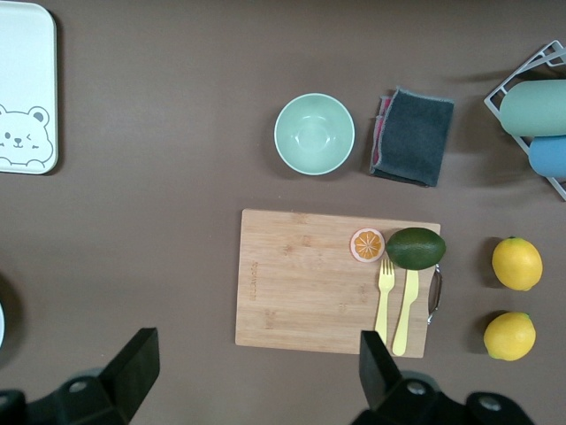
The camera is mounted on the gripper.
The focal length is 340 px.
Query: Am I to the right of the orange slice at x=366, y=243, meaning I should slide left? (yes/no)
Result: no
Query: Along the approach vector, what's the offset from the TCP to the wooden cutting board at x=307, y=297?
Result: 40.8 cm
Query: lateral offset of the wooden cutting board at x=307, y=297 from the gripper fingers?
Result: right 5.2 cm
Query: 30 cm forward along the gripper axis — would that still leave it short of the orange slice at x=366, y=243? (yes/no)
Result: yes
